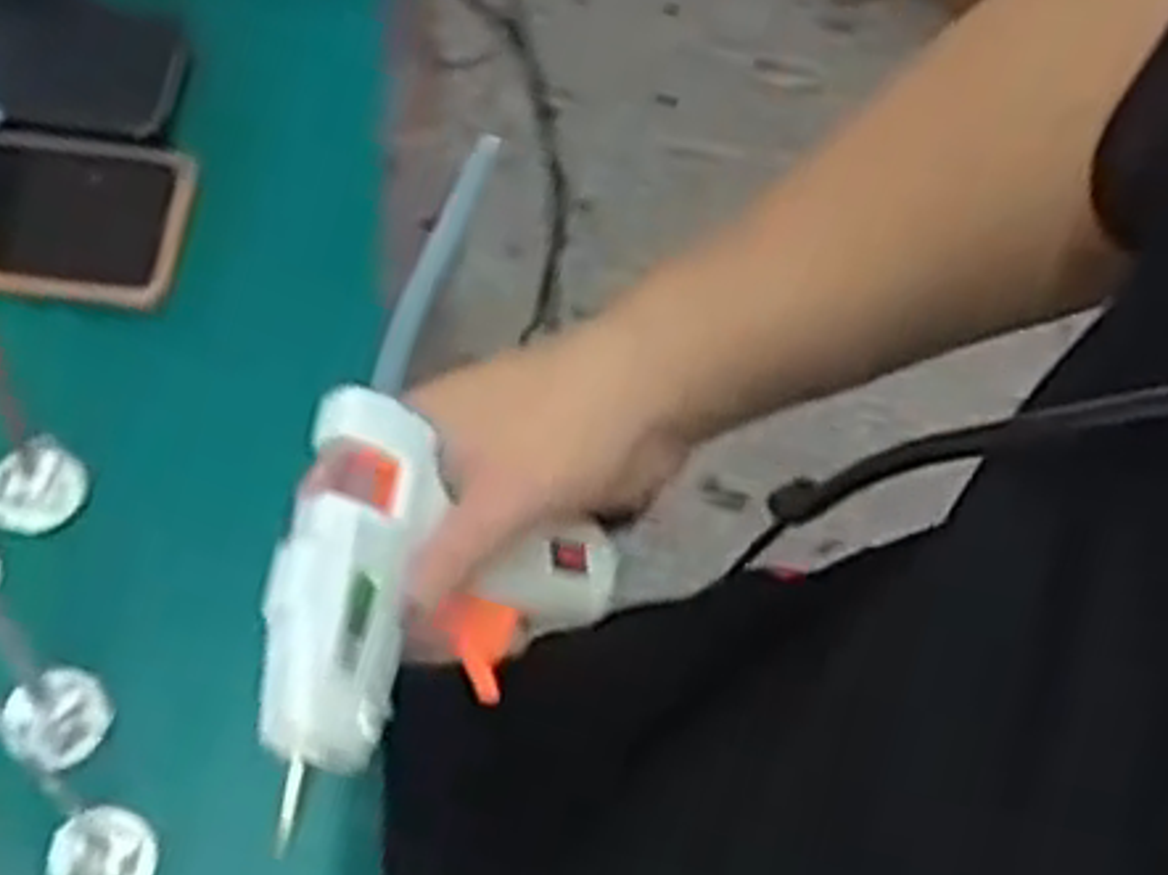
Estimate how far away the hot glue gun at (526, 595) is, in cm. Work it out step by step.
Endpoints: (361, 386), (280, 845)
True size ≈ 13.7 cm
Size in pixels = √((361 − 280)² + (845 − 386)²) = 466 px
Focal length ≈ 1560 px
Distance from the camera = focal length × true size ÷ size in pixels = 1560 × 13.7 ÷ 466 = 45.9 cm
